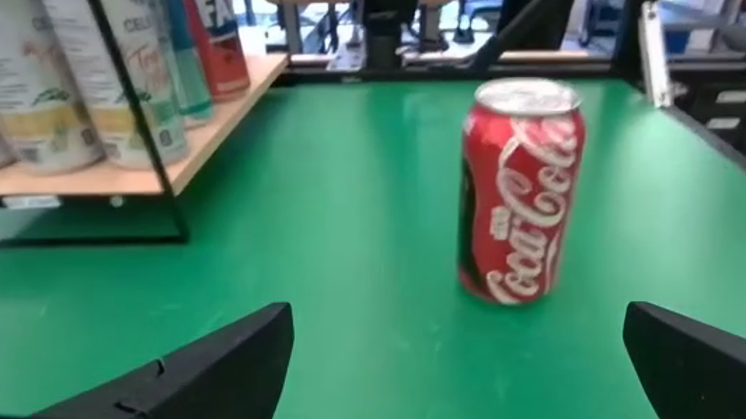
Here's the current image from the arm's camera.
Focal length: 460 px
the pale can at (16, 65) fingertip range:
35.2cm
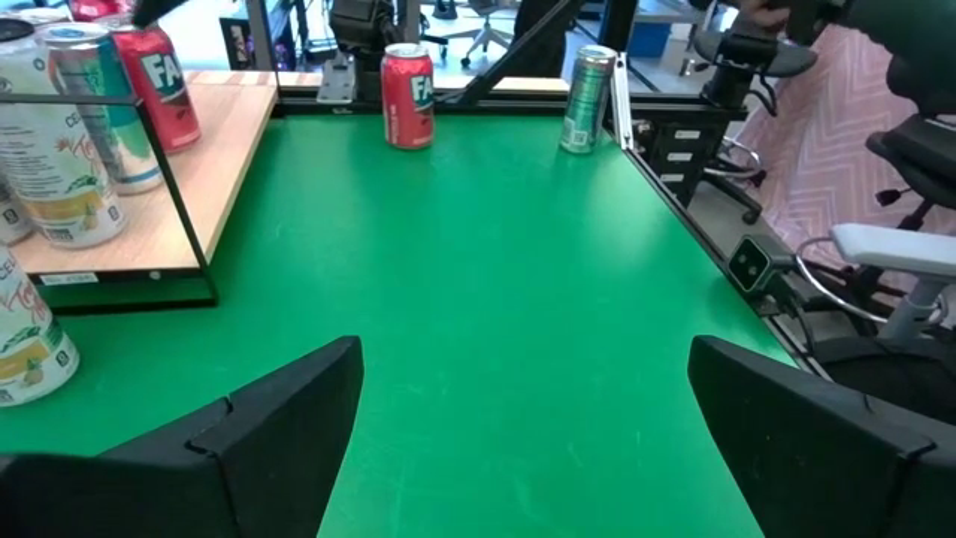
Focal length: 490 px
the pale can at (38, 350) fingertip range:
37.2cm
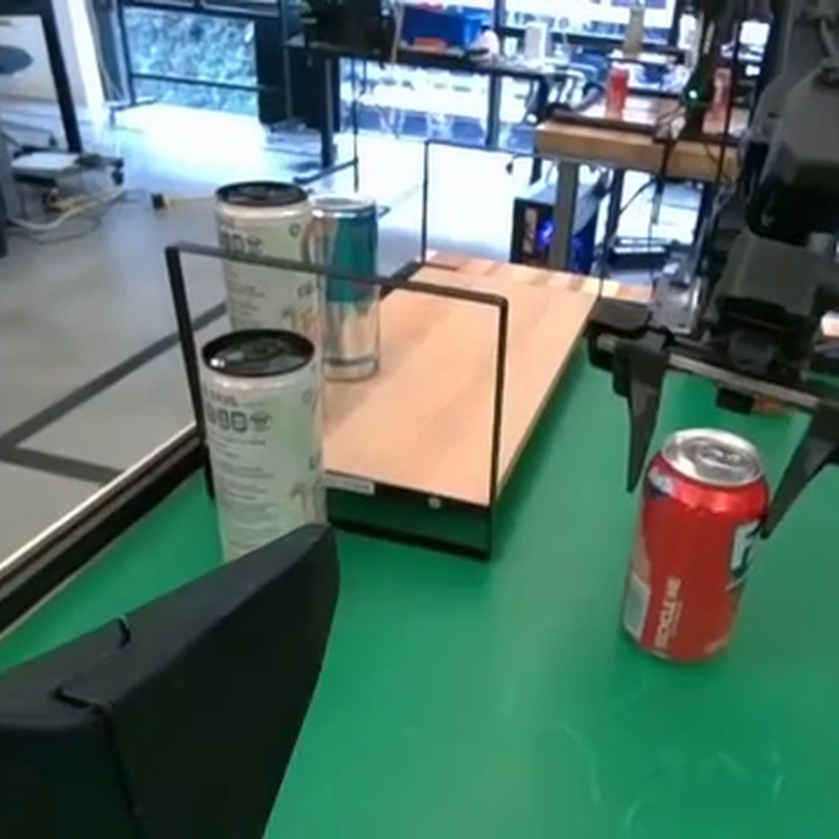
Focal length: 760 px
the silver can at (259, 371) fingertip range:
29.0cm
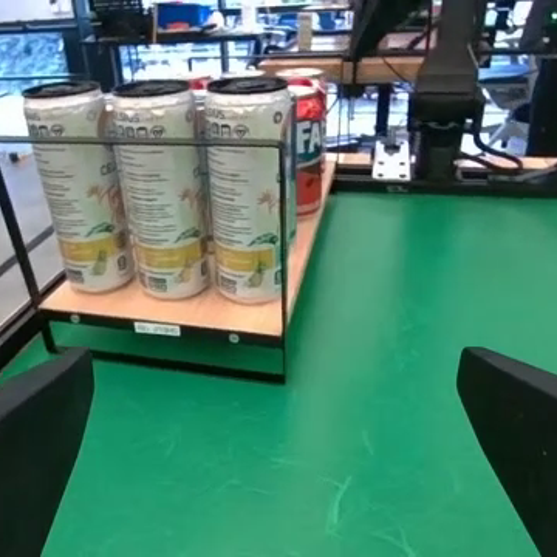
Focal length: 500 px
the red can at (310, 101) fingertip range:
41.4cm
